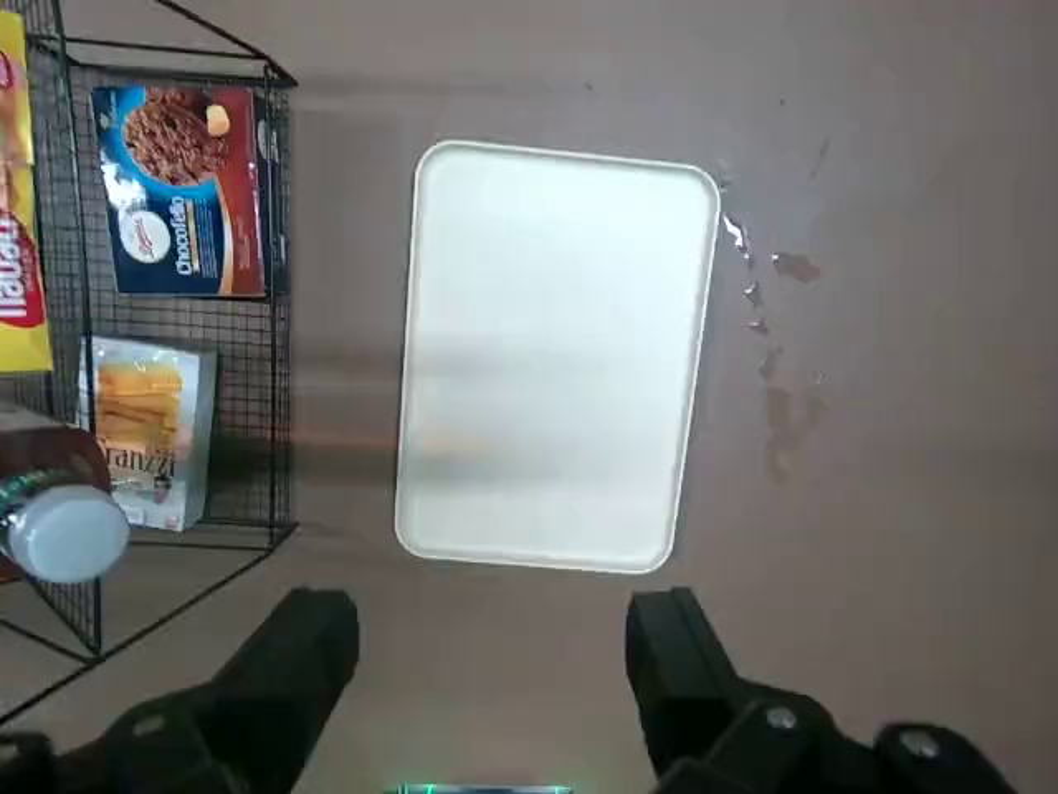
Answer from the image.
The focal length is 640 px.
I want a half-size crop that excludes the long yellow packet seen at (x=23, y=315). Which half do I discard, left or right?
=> left
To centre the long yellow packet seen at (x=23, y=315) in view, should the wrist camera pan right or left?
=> left
